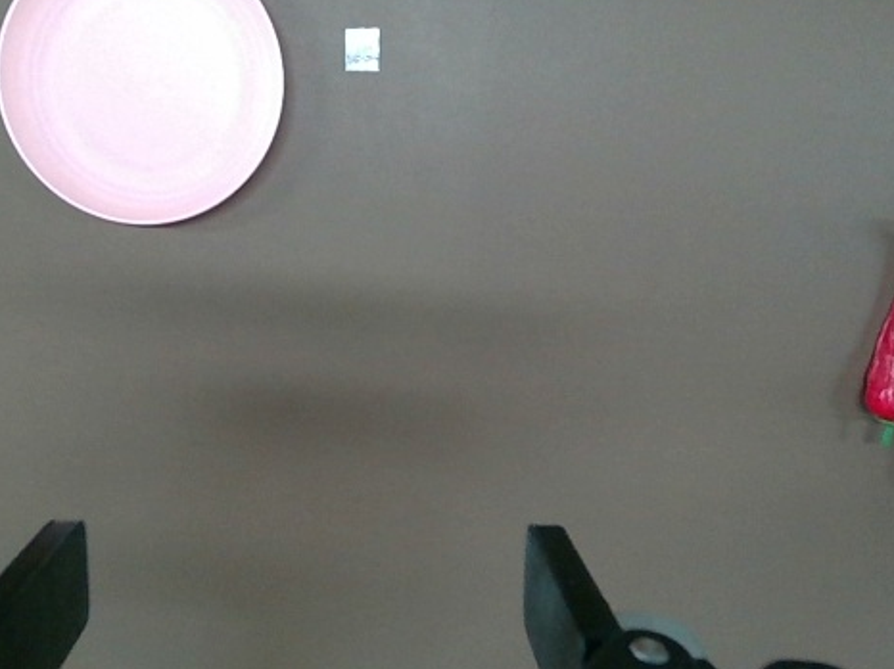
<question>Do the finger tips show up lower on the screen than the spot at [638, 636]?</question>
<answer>no</answer>
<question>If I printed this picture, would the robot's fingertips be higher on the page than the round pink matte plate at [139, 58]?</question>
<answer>no</answer>
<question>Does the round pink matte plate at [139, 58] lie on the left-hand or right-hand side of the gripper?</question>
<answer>left</answer>
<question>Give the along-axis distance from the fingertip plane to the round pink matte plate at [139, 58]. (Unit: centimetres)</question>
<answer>approx. 37.7 centimeters</answer>
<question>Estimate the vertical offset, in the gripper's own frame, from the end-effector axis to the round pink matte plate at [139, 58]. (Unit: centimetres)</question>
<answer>up 17.2 centimeters</answer>
